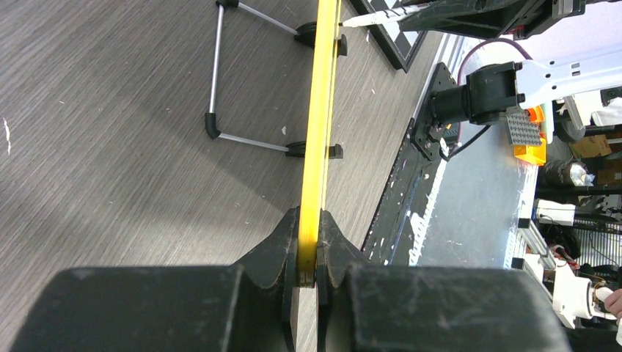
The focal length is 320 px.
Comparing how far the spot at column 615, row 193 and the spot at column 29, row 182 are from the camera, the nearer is the spot at column 29, row 182.
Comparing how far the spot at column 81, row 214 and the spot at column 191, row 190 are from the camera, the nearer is the spot at column 81, row 214.
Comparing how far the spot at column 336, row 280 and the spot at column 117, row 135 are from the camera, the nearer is the spot at column 336, row 280.
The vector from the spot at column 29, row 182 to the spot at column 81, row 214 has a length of 4.0 cm.
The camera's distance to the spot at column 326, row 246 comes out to 9.7 cm.
